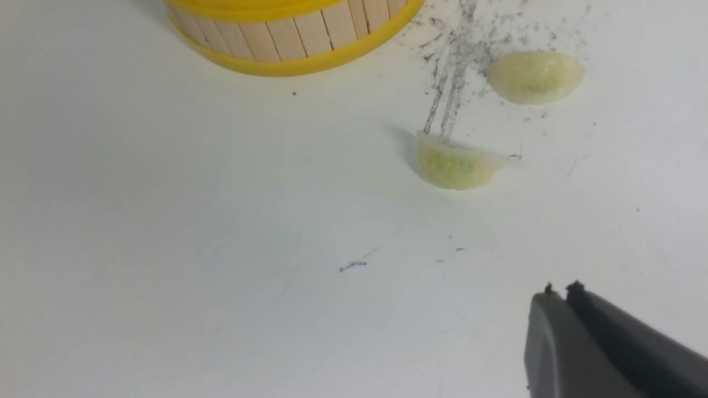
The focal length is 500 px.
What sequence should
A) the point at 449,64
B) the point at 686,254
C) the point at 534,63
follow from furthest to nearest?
1. the point at 449,64
2. the point at 534,63
3. the point at 686,254

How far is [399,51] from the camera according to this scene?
14.25 inches

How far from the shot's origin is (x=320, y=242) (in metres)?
0.308

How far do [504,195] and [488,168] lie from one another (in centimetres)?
1.9

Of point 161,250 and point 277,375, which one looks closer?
point 277,375

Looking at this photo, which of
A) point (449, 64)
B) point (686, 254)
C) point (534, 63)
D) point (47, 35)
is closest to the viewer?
point (686, 254)

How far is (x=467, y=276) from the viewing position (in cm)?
28.5

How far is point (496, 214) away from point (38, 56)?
0.395 meters

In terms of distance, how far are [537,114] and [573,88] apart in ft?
0.094

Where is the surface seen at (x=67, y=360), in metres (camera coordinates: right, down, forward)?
(-0.178, 0.091, 0.302)

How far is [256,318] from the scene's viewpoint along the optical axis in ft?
0.966

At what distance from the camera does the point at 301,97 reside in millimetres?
359

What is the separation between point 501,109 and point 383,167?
86 mm

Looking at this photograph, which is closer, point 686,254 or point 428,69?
point 686,254

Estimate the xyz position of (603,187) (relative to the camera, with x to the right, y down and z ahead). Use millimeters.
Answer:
(140, -12, 295)

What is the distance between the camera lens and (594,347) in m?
0.089

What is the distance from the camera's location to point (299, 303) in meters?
0.294

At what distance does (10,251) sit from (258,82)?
205 millimetres

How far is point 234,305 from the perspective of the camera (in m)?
0.300

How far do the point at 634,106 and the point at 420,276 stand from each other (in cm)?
17.1

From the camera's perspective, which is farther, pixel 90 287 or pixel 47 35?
pixel 47 35

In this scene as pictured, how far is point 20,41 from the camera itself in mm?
434

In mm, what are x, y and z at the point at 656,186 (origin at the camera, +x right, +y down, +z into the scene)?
(168, -13, 290)
